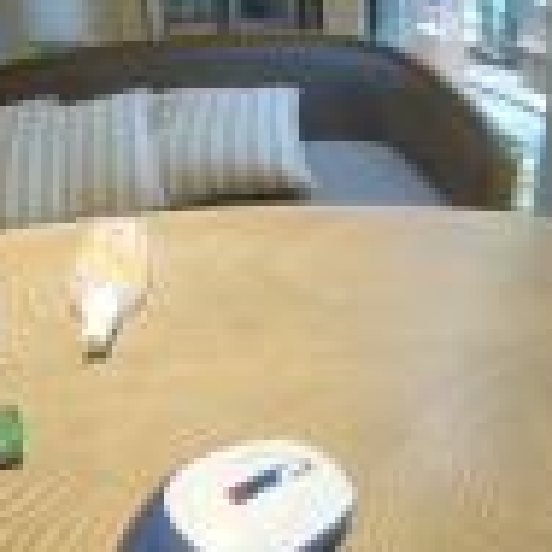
depth of point (x=384, y=490) = 23 centimeters.
depth of point (x=331, y=120) = 133 centimeters.
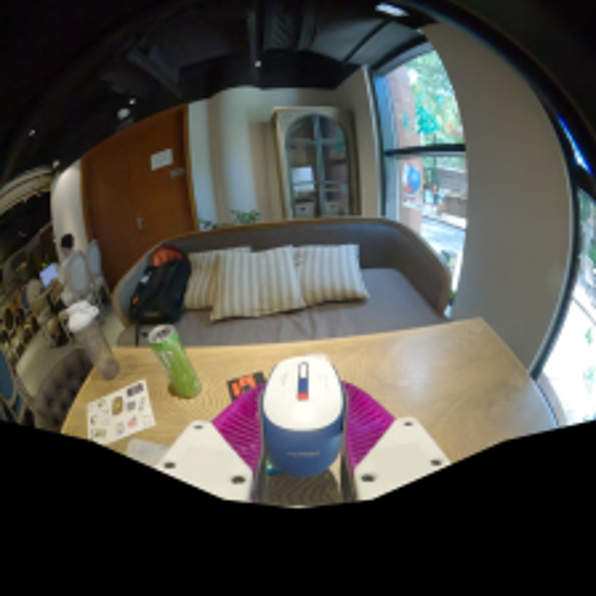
depth of point (x=445, y=416) = 32 centimeters.
depth of point (x=317, y=179) = 222 centimeters.
